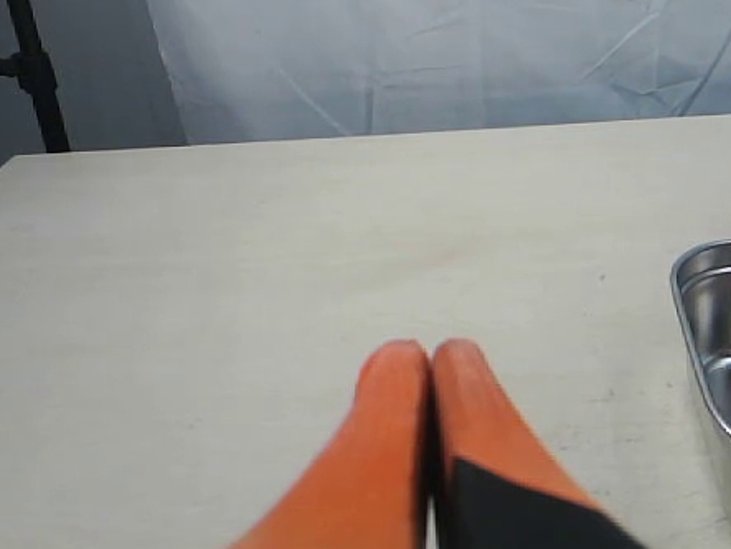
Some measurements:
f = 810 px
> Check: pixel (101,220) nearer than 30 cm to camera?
no
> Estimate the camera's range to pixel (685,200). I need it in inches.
21.7 in
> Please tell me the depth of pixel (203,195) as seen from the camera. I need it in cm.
64.8 cm
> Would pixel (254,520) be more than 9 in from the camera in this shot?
yes
